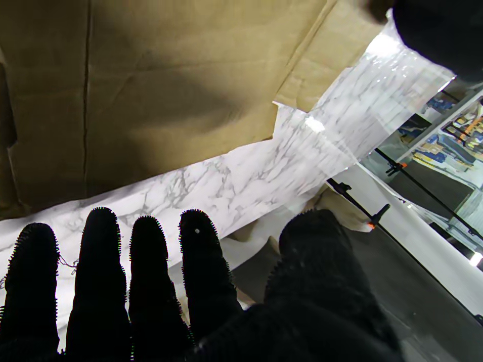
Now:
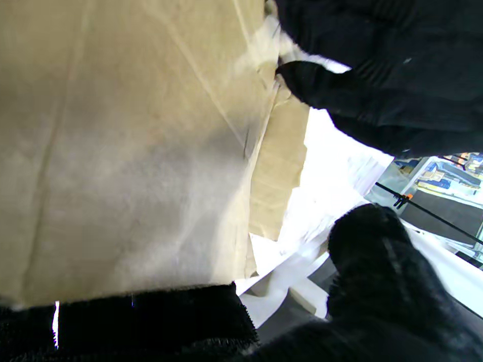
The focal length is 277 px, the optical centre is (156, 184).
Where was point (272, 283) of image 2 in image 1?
[254, 231]
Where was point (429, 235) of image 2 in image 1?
[410, 204]
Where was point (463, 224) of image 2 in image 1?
[445, 198]
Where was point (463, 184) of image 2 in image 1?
[458, 160]
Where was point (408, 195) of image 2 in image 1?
[403, 164]
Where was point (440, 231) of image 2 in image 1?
[422, 202]
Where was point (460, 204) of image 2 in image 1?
[449, 179]
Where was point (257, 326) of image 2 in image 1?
[233, 267]
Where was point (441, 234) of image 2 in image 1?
[422, 205]
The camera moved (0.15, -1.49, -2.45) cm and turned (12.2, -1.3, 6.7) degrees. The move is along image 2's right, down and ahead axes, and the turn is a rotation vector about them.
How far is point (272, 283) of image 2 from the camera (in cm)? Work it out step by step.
In image 1: (254, 231)
Lens distortion: small
Without the rotation = (254, 231) rotated by (-12.2, 1.3, -6.7) degrees = (276, 282)
Shift in x = 276 − 272 = 4 px, too small to triangulate
Depth by eye ≈ 84.6 cm
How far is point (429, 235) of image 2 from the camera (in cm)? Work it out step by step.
In image 1: (410, 204)
Lens distortion: too large to triangulate
Depth by eye ≈ 168.4 cm
